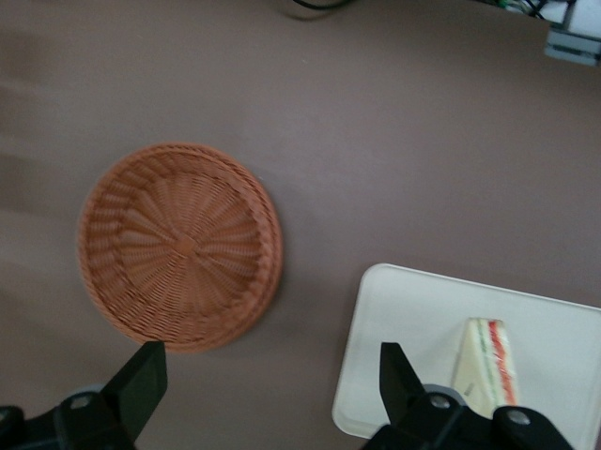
side shift to align with the basket at (180, 233): 6.6 inches left
the basket at (180, 233) axial distance ahead of gripper: 15.1 inches
